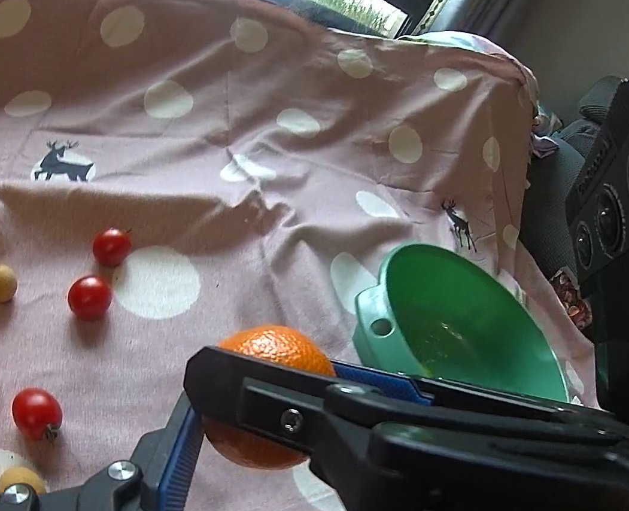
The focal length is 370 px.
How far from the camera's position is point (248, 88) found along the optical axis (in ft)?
1.66

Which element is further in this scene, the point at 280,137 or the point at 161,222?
the point at 280,137

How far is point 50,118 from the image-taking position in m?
0.34

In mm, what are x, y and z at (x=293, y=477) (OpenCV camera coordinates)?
(-9, 123, 178)

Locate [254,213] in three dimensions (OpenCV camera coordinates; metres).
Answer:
(-0.052, -0.038, 0.320)

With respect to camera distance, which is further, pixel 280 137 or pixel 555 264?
pixel 555 264

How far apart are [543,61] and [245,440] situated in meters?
1.55

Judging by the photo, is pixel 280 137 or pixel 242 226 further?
pixel 280 137

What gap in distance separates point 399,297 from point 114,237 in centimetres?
23.9

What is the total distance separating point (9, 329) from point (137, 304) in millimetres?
94

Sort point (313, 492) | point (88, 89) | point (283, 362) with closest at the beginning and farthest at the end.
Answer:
point (283, 362), point (313, 492), point (88, 89)

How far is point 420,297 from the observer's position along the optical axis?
1.102 feet

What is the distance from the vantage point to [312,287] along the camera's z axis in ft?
0.91

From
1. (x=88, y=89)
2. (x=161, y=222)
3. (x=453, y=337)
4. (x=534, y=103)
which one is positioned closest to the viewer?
(x=161, y=222)

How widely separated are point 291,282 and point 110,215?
15.2 cm

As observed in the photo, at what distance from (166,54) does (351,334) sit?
471mm

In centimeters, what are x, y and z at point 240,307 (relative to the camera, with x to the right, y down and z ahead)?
(-5.3, 3.7, 26.2)

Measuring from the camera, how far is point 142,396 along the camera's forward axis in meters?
0.18

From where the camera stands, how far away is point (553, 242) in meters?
0.68

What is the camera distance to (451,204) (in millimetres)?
622

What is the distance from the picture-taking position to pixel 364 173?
1.866 feet

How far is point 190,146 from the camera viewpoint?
40.3 centimetres

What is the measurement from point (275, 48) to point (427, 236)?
386mm
